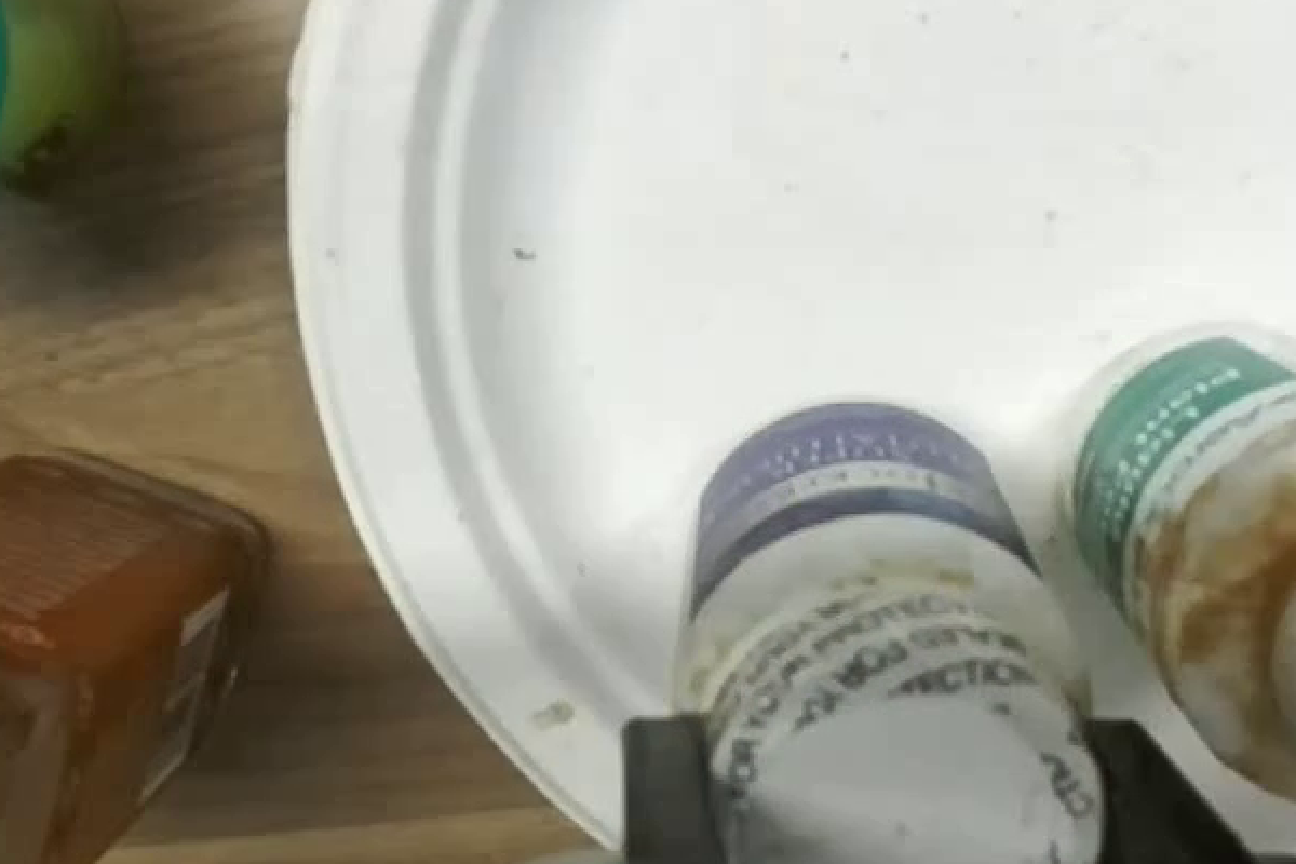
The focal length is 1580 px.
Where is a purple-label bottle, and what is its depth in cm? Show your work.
Position in the image: (886, 651)
Edge pixels: (711, 738), (1074, 657)
Size in the image = sqrt((1074 - 711)**2 + (738 - 657)**2) = 372 px
Actual size ~ 3.8 cm
Distance = focal length * actual size / size in the image = 1580 * 3.8 / 372 = 16.1 cm
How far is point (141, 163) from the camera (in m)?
0.235
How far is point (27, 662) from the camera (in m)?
0.179
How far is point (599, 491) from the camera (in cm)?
23.7
